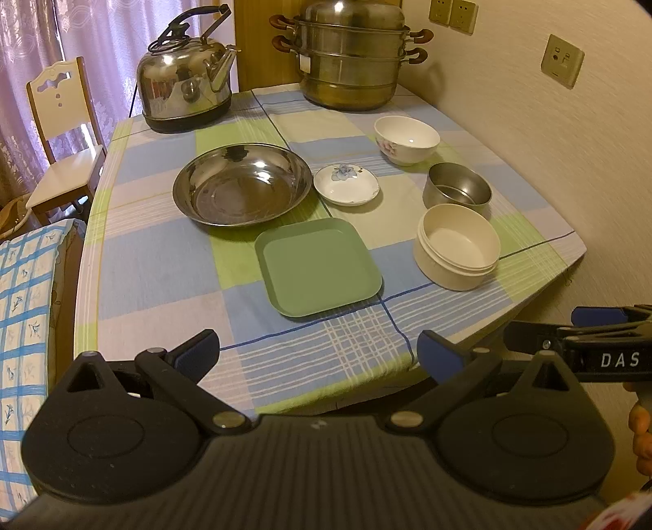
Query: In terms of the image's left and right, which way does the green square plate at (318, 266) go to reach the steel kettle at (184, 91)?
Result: left
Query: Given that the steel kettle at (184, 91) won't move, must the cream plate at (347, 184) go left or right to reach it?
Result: left
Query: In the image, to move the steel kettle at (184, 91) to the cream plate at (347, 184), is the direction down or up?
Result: down
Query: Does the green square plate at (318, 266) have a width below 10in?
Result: yes
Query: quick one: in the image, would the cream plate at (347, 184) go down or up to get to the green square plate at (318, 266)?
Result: down
